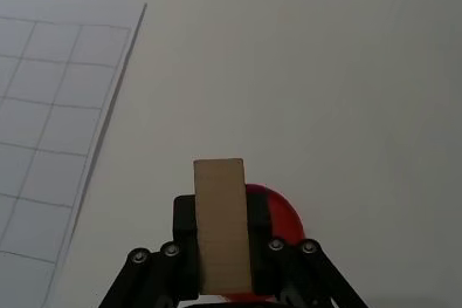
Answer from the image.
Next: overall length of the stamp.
Around 4.6cm

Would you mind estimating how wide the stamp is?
Around 1.7cm

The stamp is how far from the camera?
Around 16.0cm

